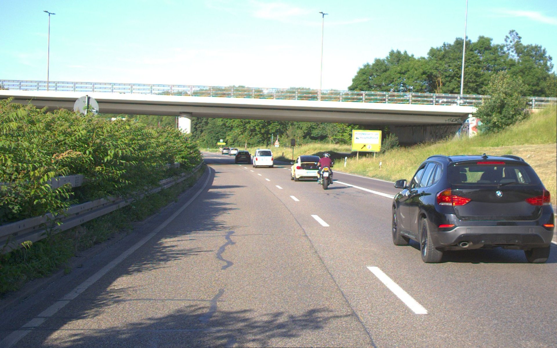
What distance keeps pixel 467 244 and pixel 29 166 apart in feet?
18.3

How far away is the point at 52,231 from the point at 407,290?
4.38 metres

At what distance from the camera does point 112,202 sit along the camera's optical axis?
1756cm

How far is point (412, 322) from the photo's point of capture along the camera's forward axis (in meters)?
9.18

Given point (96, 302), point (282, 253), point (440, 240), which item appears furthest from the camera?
point (282, 253)

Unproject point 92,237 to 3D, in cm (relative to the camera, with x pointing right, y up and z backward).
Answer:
(-282, -102, -1519)

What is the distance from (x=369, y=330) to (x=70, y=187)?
5013 mm

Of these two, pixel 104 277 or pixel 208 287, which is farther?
pixel 104 277

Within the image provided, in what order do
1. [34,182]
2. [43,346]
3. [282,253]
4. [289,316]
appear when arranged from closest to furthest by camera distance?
1. [43,346]
2. [289,316]
3. [34,182]
4. [282,253]

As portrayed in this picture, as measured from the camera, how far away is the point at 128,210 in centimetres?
1879

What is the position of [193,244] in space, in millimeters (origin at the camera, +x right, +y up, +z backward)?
(-1421, -1255, -16963)

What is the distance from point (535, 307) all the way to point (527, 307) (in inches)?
3.2

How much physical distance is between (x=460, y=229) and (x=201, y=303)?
12.9ft

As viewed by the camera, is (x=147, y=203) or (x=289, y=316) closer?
(x=289, y=316)

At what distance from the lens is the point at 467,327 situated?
8.92 meters

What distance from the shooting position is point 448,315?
9.57 metres

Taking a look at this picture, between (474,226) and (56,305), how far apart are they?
210 inches

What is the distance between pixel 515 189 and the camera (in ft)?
41.6

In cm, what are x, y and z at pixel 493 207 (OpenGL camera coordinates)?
(277, -47, -1267)

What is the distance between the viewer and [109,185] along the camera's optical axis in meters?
16.7

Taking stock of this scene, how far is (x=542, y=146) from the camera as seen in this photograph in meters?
60.7

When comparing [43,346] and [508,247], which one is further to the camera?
[508,247]

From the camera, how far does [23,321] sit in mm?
9069
